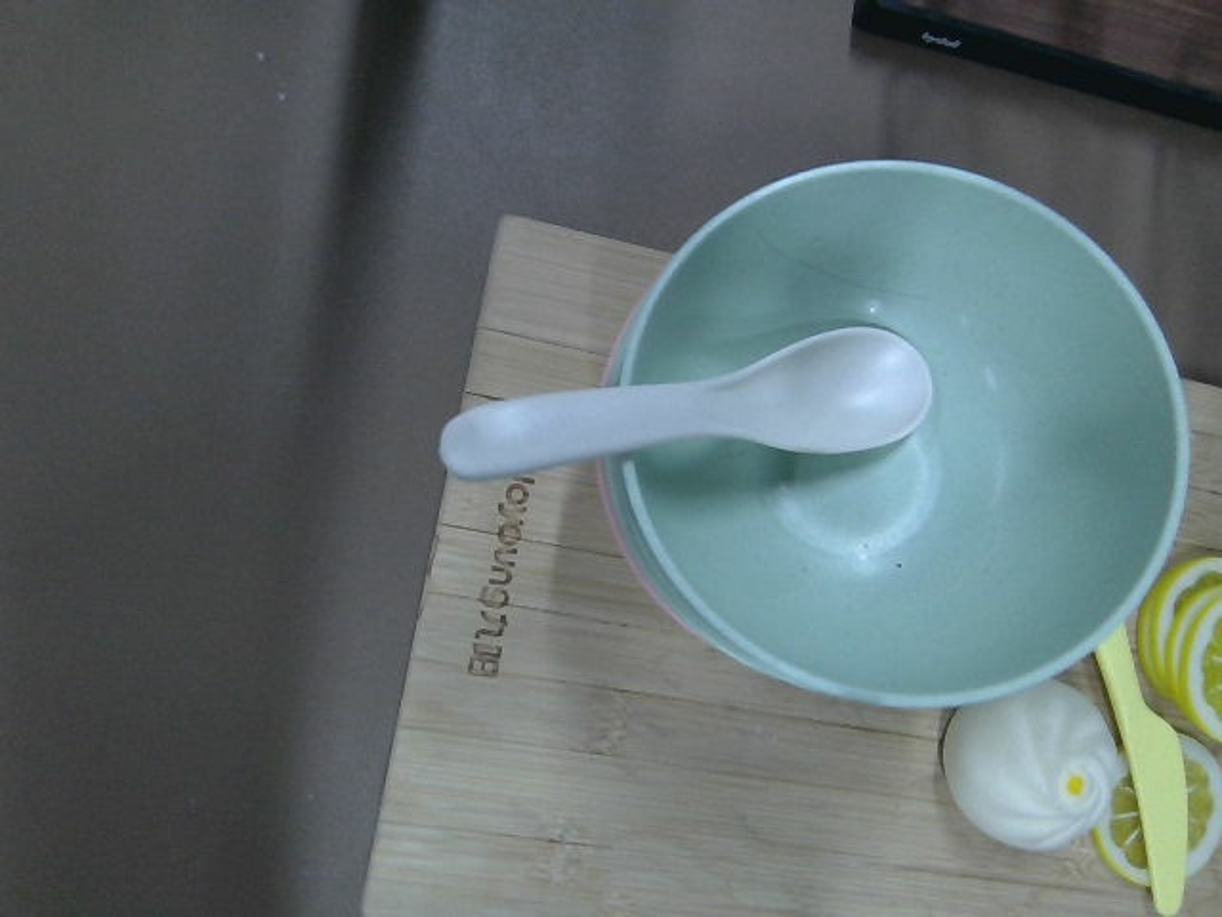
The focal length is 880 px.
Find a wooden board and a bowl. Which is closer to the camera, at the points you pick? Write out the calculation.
Wooden board: at (592, 765), depth ~ 30.1 cm
Bowl: at (944, 568), depth ~ 24.8 cm
Depths: 24.8 < 30.1
Closer: bowl
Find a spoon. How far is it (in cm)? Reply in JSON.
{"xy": [850, 390], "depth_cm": 25.5}
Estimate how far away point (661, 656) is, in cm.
30.6
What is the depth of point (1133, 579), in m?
0.202
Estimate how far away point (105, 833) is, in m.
0.279
